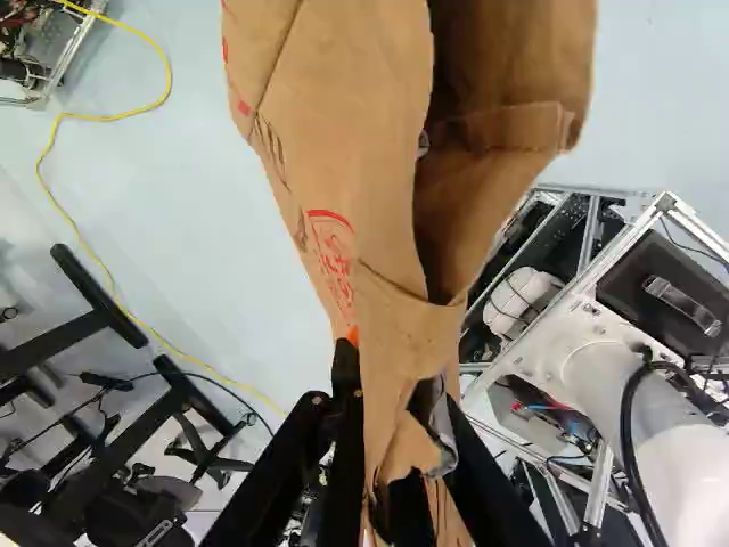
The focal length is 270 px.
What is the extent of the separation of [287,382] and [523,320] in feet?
3.667

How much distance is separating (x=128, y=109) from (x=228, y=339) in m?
0.948

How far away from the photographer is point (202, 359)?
1.335 metres

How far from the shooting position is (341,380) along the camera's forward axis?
0.132 m

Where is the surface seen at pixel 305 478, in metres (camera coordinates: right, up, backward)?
(-0.029, -0.083, -0.115)

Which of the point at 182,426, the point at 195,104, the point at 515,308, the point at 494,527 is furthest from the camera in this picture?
the point at 182,426

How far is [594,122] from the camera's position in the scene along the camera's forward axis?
808 millimetres

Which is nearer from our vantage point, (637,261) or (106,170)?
(637,261)

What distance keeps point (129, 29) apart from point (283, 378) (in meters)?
1.414

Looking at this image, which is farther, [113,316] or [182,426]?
[182,426]

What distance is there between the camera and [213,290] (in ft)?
3.839

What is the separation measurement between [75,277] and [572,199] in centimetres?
189.3

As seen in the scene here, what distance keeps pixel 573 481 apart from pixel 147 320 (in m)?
1.703

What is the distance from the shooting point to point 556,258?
0.635m

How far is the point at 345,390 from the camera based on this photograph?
128 mm

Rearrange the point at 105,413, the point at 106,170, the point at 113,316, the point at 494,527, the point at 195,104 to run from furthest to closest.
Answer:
1. the point at 105,413
2. the point at 113,316
3. the point at 106,170
4. the point at 195,104
5. the point at 494,527

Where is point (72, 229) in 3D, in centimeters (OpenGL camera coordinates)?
(-131.5, 22.9, -114.6)

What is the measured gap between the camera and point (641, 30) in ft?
2.298

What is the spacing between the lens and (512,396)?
64.5cm

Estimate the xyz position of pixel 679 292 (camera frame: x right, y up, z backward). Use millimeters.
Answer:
(540, -18, -467)

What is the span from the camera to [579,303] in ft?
1.469

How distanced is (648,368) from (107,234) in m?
1.735
